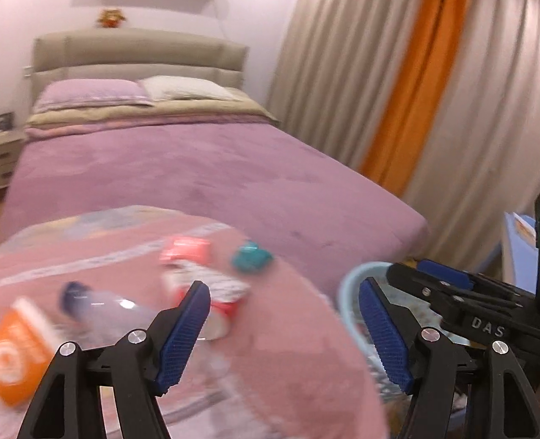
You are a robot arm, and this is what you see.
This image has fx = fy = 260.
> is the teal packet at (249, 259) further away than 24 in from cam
no
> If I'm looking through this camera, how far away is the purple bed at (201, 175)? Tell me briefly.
38.2 in, roughly.
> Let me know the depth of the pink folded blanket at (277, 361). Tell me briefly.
10.1 in, roughly.
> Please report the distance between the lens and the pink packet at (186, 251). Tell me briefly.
Around 13.1 in.
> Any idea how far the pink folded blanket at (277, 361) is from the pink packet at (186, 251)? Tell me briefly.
Best guess: 7.1 in.
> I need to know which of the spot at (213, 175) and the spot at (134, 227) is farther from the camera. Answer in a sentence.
The spot at (213, 175) is further away.
